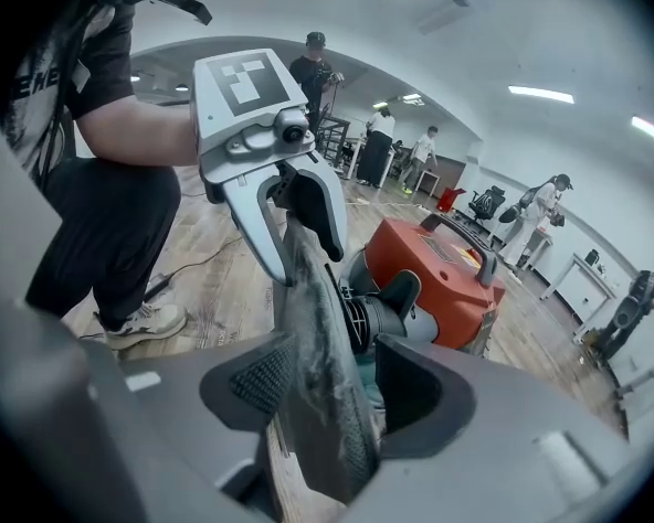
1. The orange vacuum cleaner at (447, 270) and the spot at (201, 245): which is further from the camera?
The farther one is the spot at (201, 245).
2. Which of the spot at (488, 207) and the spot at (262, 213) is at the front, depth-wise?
The spot at (262, 213) sits closer.
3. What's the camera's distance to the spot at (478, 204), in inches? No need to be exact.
About 106 inches.
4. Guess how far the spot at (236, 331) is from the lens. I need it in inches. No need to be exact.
Its depth is about 18 inches.
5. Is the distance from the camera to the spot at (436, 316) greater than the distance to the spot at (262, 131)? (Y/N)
Y
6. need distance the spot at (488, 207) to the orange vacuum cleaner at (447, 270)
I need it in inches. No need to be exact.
Around 165 inches.
